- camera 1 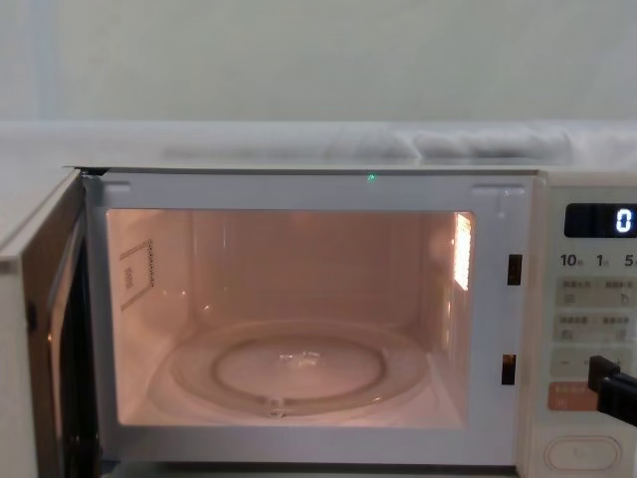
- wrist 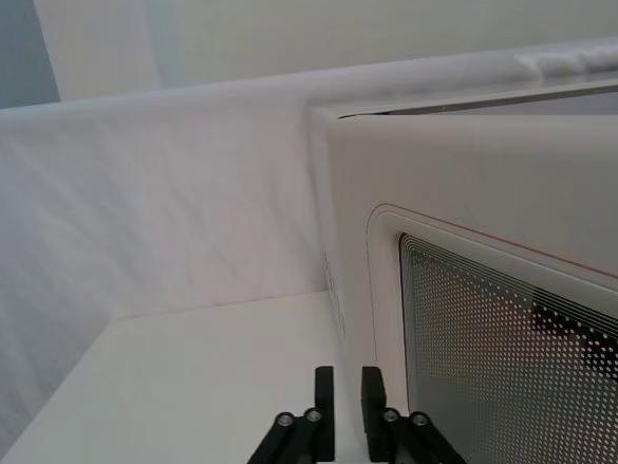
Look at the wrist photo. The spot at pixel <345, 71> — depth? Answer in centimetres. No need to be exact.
52 cm
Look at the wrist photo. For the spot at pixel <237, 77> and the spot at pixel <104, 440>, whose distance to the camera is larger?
The spot at pixel <237, 77>
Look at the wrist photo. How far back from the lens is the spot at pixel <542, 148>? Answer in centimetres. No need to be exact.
12 cm
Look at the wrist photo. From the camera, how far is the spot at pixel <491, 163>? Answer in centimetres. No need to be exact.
14 cm
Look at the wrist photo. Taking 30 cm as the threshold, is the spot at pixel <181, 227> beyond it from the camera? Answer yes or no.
Yes
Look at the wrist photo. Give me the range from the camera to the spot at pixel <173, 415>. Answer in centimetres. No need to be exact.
40 cm
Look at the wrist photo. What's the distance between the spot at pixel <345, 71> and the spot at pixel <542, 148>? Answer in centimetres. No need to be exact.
43 cm
